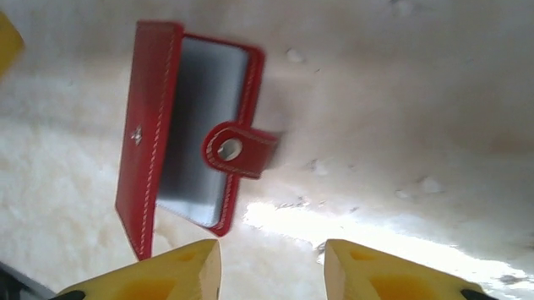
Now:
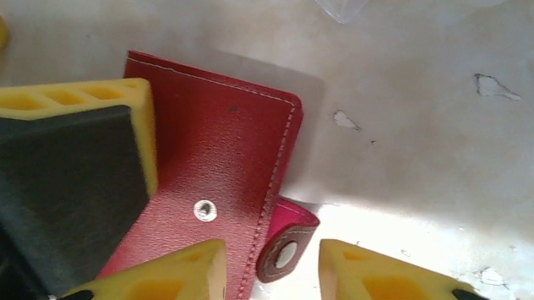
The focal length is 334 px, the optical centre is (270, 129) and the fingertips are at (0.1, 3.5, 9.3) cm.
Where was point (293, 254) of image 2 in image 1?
[240, 149]
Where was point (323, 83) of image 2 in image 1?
[276, 29]
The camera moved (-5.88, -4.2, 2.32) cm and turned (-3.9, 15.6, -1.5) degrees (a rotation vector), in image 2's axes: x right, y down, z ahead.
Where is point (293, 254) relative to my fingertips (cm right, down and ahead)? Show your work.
Same point in image 1: (240, 149)
Lens distortion: small
Without the rotation = (240, 149) rotated by (3.9, -15.6, 1.5) degrees = (143, 125)
Parallax in x = 143 - 293 = -150 px
Pixels from centre = 143 - 270 = -127 px
Depth = (focal length * move right - pixels from centre * move ahead) / parallax = (334 * (-5.88) - (-127) * 2.32) / (-150) = (-1963.92 - (-294.64)) / (-150) = -1669.28 / (-150) = 11.1 cm
Right of the camera = (x - centre x) * depth / focal length = (293 - 270) * 11.1 / 334 = 0.8 cm
Down from the camera = (y - centre y) * depth / focal length = (254 - 129) * 11.1 / 334 = 4.2 cm
Offset = (right, down, depth) - fingertips = (0.8, 4.2, 11.1) - (0.1, 3.5, 9.3) = (0.7, 0.7, 1.8) cm
Is that point where the fingertips would close? maybe
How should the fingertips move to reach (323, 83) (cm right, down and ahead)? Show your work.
Same point in image 1: (276, 29)
Lens distortion: small
Without the rotation = (276, 29) rotated by (3.9, -15.6, 1.5) degrees = (185, -1)
Parallax in x = 185 - 323 = -138 px
Pixels from centre = 185 - 270 = -85 px
Depth = (focal length * move right - pixels from centre * move ahead) / parallax = (334 * (-5.88) - (-85) * 2.32) / (-138) = (-1963.92 - (-197.2)) / (-138) = -1766.72 / (-138) = 12.8 cm
Right of the camera = (x - centre x) * depth / focal length = (323 - 270) * 12.8 / 334 = 2.0 cm
Down from the camera = (y - centre y) * depth / focal length = (83 - 129) * 12.8 / 334 = -1.8 cm
Offset = (right, down, depth) - fingertips = (2.0, -1.8, 12.8) - (0.1, 3.5, 9.3) = (1.9, -5.3, 3.5) cm
Is that point where the fingertips would close? no
